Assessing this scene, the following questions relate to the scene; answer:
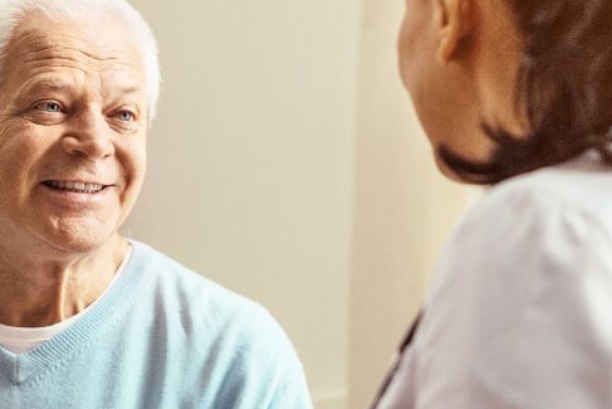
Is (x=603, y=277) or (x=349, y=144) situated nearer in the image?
(x=603, y=277)

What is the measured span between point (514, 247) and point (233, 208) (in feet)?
8.26

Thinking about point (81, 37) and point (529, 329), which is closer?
point (529, 329)

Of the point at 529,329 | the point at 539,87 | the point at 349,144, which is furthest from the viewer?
the point at 349,144

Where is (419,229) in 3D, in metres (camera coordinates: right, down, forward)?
(0.18, 0.04, 2.40)

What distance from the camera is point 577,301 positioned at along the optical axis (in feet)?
2.50

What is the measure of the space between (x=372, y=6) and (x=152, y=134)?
130 cm

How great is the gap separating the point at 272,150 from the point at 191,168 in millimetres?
354

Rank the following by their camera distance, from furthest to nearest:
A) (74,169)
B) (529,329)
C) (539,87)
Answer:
(74,169) → (539,87) → (529,329)

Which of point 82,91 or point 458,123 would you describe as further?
point 82,91

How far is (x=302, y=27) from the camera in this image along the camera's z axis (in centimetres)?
311

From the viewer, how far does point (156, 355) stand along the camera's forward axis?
67.6 inches

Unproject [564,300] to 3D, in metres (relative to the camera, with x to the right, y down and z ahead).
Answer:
(0.13, 0.05, 0.76)

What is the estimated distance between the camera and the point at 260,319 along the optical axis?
69.0 inches

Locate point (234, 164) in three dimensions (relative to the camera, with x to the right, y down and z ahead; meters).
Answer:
(-0.15, -0.09, 3.30)

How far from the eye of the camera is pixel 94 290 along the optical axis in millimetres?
1770

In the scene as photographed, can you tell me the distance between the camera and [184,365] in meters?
1.69

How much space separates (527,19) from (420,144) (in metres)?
1.54

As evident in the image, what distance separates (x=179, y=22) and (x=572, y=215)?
2.83 m

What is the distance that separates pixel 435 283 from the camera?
32.7 inches

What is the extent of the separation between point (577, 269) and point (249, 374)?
0.95 m

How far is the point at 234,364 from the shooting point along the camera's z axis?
1.70 meters

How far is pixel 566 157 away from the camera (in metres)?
0.89
